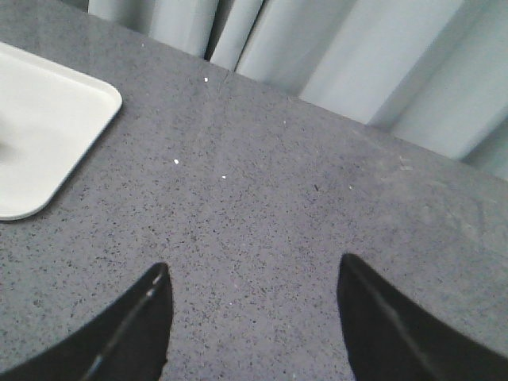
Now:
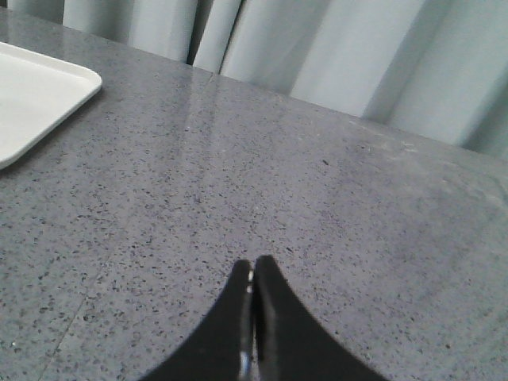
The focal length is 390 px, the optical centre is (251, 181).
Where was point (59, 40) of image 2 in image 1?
[84, 37]
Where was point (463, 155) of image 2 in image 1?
[457, 173]
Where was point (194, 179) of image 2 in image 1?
[194, 213]
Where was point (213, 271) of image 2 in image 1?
[197, 312]
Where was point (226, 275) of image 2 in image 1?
[207, 316]
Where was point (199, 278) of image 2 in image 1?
[185, 319]
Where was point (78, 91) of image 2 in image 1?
[100, 110]
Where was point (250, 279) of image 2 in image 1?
on the gripper
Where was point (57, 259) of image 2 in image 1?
[80, 301]
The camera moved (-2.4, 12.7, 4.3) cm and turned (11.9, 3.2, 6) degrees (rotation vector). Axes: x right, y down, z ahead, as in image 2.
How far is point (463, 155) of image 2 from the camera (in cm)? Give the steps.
In image 1: (457, 173)
Lens distortion: small
Corrected for the turn = (457, 173) rotated by (-11.9, -3.2, -6) degrees = (434, 234)
Disparity in y = 234 - 155 = 79 px
Pixels from centre = 234 - 181 = 53 px
Depth = (focal length × move down - pixels from centre × move ahead) / disparity = (390 × 12.7 - 53 × 4.3) / 79 = (4953 - 227.9) / 79 = 4725.1 / 79 = 59.8 cm
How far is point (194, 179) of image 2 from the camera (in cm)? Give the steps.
In image 1: (194, 213)
Lens distortion: small
Corrected for the turn = (194, 213) rotated by (-11.9, -3.2, -6) degrees = (177, 305)
Disparity in y = 305 - 179 = 126 px
Pixels from centre = 305 - 181 = 124 px
Depth = (focal length × move down - pixels from centre × move ahead) / disparity = (390 × 12.7 - 124 × 4.3) / 126 = (4953 - 533.2) / 126 = 4419.8 / 126 = 35.1 cm
